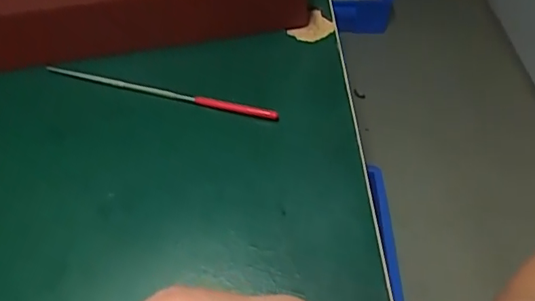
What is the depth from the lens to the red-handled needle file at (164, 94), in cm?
29.5
